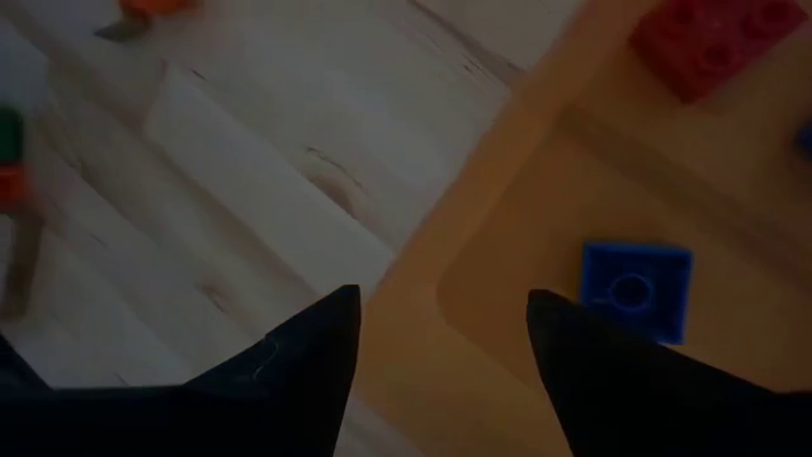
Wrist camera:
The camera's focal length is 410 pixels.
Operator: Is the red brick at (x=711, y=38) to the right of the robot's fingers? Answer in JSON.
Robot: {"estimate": true}
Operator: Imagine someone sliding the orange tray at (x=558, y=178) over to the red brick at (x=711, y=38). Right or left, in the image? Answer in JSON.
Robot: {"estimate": "right"}
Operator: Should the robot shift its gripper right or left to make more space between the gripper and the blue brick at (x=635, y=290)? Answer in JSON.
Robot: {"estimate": "left"}
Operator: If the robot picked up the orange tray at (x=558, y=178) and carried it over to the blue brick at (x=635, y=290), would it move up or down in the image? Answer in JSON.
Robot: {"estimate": "down"}
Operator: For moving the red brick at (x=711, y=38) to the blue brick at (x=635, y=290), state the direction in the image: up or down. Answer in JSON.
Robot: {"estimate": "down"}
